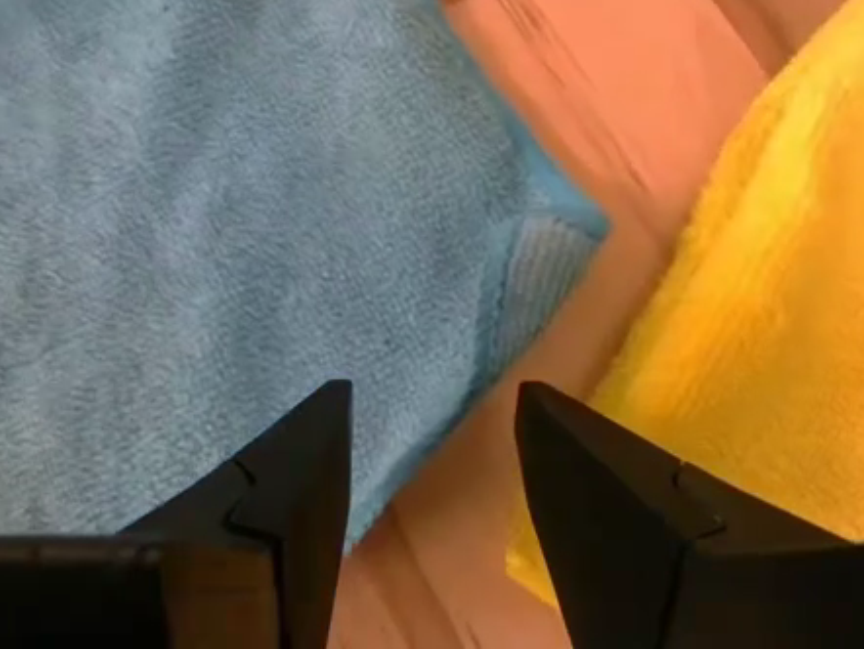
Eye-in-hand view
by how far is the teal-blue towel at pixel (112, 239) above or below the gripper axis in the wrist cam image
Up 2.2 centimetres.
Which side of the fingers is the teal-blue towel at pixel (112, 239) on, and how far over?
Left 6.9 centimetres.
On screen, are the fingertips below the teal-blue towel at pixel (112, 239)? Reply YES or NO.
YES.
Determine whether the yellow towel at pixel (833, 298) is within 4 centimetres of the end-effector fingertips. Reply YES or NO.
NO.
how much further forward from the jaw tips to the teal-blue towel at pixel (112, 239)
3.4 centimetres.
